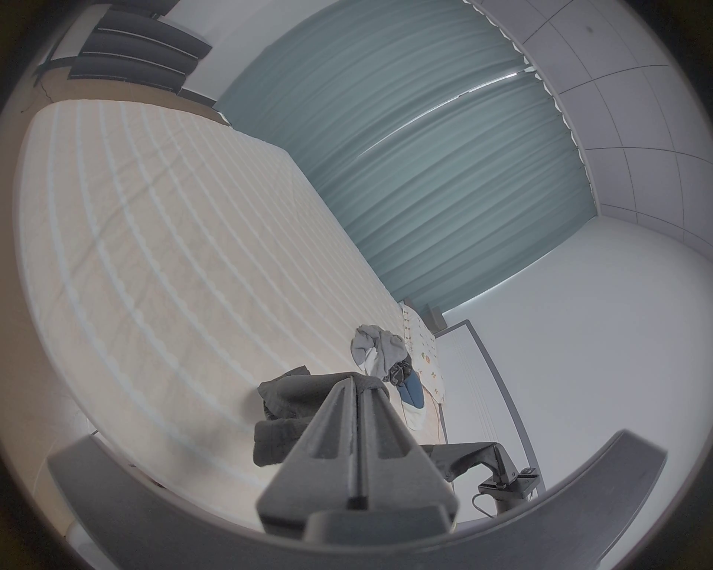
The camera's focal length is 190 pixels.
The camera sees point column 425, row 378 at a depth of 102.0 cm.
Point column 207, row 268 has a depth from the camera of 33.3 cm.
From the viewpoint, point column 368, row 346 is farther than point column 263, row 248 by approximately 16.6 cm.
